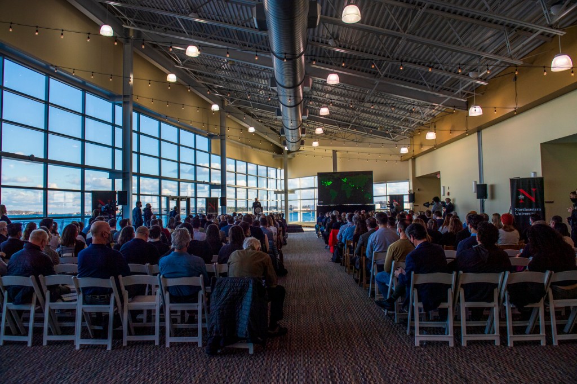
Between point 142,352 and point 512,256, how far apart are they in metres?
4.51

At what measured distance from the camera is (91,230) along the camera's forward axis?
362cm

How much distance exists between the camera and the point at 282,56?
6824mm

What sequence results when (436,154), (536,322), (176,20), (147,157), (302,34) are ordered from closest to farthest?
(536,322), (302,34), (176,20), (147,157), (436,154)

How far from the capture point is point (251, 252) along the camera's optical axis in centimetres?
350

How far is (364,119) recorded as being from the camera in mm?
17062

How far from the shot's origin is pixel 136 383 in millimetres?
2756

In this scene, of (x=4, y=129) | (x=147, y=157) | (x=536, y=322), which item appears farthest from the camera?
(x=147, y=157)

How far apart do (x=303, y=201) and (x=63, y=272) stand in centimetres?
2155

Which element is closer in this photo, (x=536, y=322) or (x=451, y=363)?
(x=451, y=363)

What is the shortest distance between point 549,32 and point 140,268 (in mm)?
9336

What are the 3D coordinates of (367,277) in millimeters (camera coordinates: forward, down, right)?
(6438, 1576, 1456)

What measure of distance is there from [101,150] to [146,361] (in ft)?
31.8

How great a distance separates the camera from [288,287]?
5.89 m

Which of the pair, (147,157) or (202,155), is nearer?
(147,157)

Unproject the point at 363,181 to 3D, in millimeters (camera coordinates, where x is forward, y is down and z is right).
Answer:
(18125, -558, 3924)

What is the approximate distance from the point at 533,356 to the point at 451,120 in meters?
12.2

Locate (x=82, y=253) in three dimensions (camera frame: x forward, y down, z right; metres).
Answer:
(3.55, 0.63, -2.10)

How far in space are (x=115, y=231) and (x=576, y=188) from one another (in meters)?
11.5

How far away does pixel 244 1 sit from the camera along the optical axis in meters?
7.79

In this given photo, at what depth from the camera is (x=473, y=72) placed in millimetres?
9875

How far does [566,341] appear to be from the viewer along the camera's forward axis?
11.0 feet

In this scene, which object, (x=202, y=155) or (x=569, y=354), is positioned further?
(x=202, y=155)
